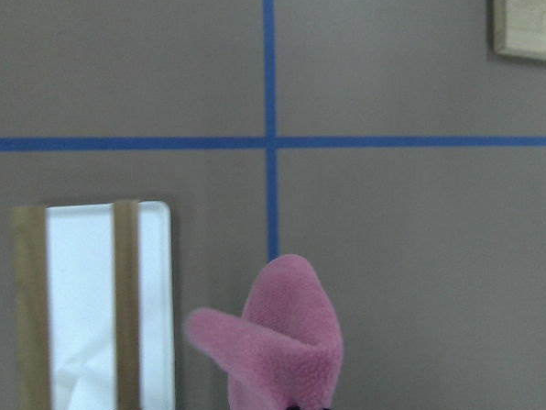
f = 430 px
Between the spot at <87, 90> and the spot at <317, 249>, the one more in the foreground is the spot at <87, 90>.
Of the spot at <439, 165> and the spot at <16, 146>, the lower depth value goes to the spot at <16, 146>.
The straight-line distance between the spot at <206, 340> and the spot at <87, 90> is 9.3 in.
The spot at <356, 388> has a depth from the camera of 15.5 in.
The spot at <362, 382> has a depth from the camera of 15.5 in.
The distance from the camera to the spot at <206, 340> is 7.2 in.
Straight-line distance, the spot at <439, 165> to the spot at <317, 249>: 5.9 in.
